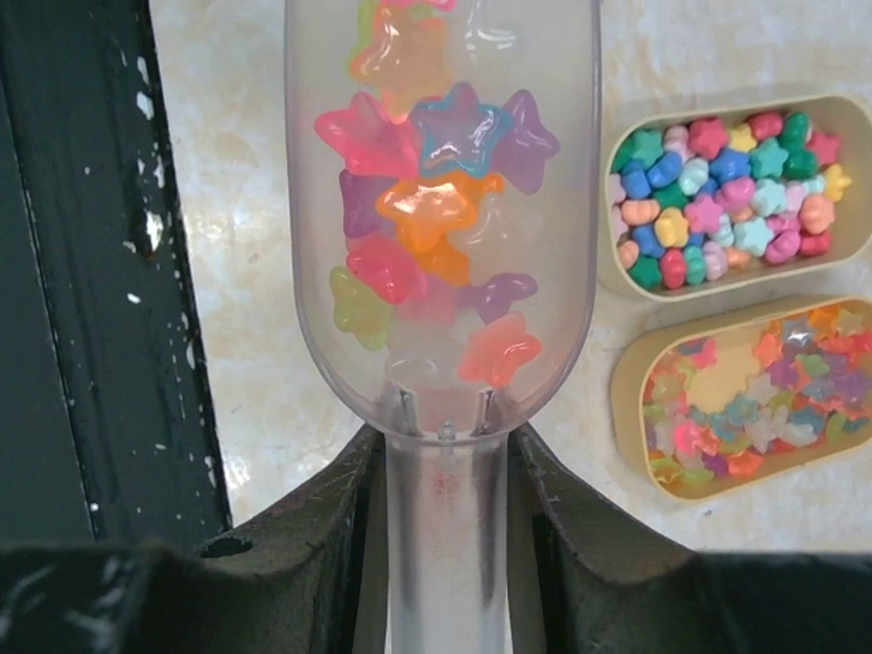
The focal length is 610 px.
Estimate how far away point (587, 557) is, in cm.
7.0
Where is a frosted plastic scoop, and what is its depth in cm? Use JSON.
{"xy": [440, 88], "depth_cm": 11.3}
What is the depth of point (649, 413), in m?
0.373
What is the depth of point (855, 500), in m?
0.457
